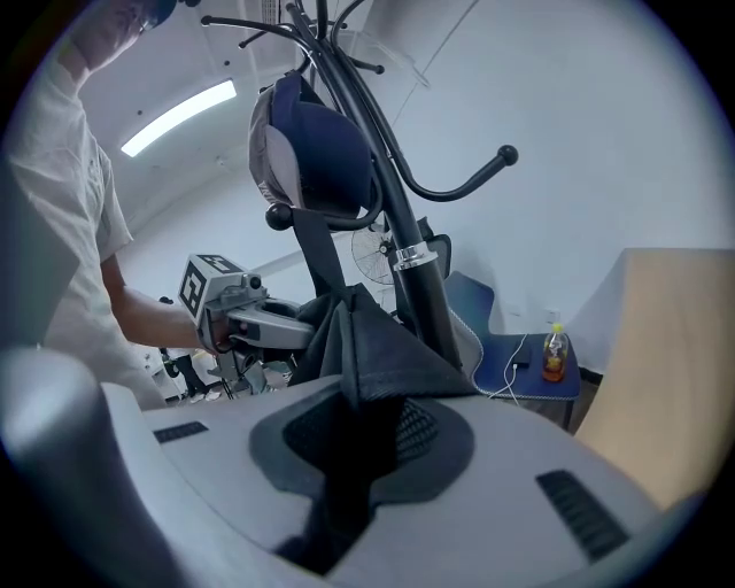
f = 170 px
farther item, the cap at (308, 151) vs the point at (450, 138): The point at (450, 138).
the point at (339, 276) depth estimate: 0.144 m.
range to the point at (363, 167): 0.140 m.
the point at (453, 141) camera distance: 0.881 m.
the point at (510, 256) vs the point at (343, 170) nearer: The point at (343, 170).
sensor-to-point at (332, 279) distance: 0.142 m.
